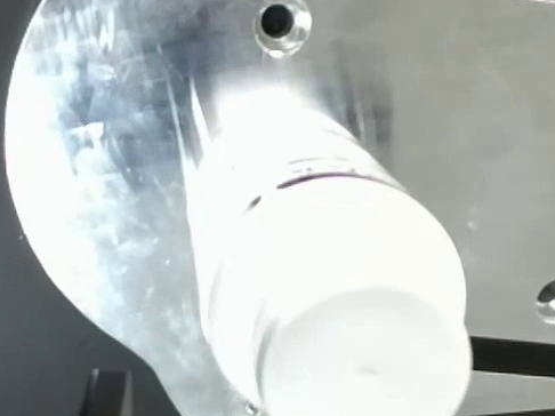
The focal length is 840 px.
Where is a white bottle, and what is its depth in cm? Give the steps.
Location: (329, 270)
Edges: (227, 378), (409, 197)
Span in pixels = √((409 − 227)² + (378 − 197)²) = 257 px
Actual span ≈ 5.1 cm
Depth = focal length × actual span ÷ span in pixels = 840 × 5.1 ÷ 257 = 16.7 cm
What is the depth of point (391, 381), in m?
0.155
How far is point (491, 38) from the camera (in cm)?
22.6
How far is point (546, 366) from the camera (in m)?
0.274
